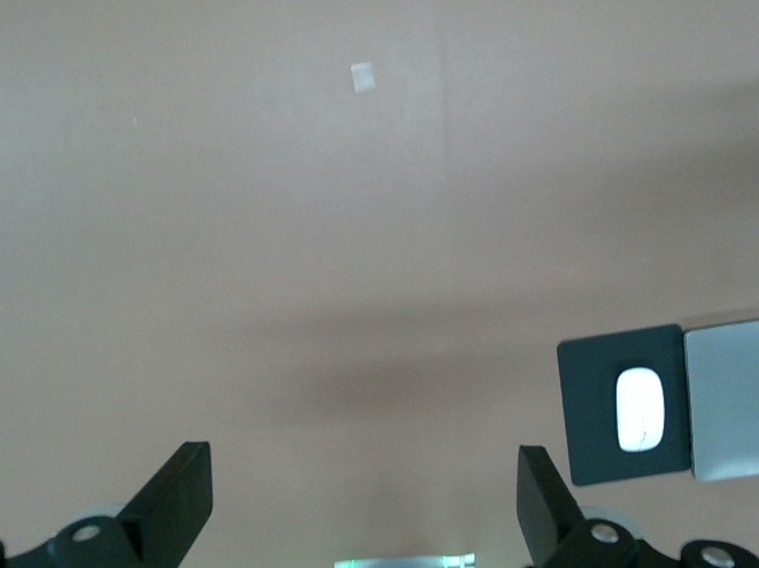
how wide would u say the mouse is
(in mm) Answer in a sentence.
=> The true width of the mouse is 61 mm.
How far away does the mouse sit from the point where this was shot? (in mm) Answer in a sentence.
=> The distance from the camera to the mouse is 665 mm.
